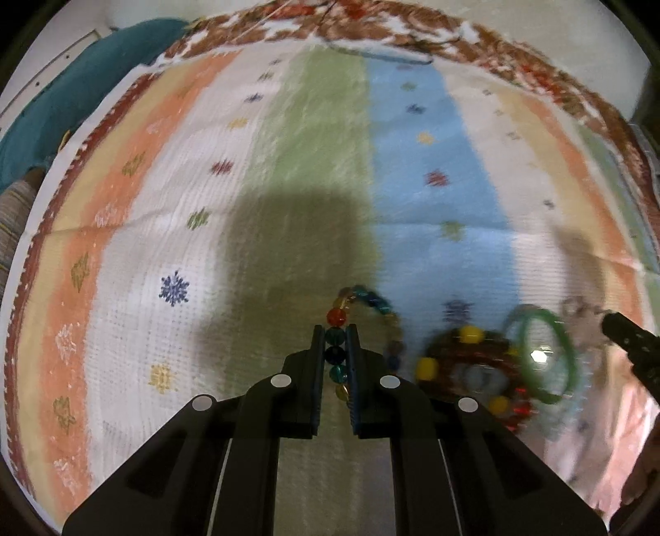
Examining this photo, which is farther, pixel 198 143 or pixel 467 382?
pixel 198 143

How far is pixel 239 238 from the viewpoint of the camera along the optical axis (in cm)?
16.2

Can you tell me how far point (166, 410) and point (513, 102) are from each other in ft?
1.969

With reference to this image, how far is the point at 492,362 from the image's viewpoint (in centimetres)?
13.3

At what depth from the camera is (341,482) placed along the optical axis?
0.342 ft

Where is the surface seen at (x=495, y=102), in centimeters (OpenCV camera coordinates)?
(25.5, -26.8, 27.2)

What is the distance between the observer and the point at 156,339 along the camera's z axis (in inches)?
5.10

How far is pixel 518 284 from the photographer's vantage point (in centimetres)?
15.6

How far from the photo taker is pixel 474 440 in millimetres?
47

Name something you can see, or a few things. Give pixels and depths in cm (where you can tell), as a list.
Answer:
- multicoloured glass bead bracelet (336,317)
- striped woven cloth (309,144): 20.1 cm
- green bangle (544,354)
- teal cushion (74,86)

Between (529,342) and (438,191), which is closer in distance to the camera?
(529,342)

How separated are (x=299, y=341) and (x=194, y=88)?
0.380 m

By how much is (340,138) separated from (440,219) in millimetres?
114

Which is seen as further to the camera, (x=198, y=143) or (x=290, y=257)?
(x=198, y=143)

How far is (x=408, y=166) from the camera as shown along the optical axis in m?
0.196

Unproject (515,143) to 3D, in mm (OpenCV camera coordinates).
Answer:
(230, -164, 229)

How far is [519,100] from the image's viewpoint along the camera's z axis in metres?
0.297

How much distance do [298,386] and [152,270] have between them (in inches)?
5.66
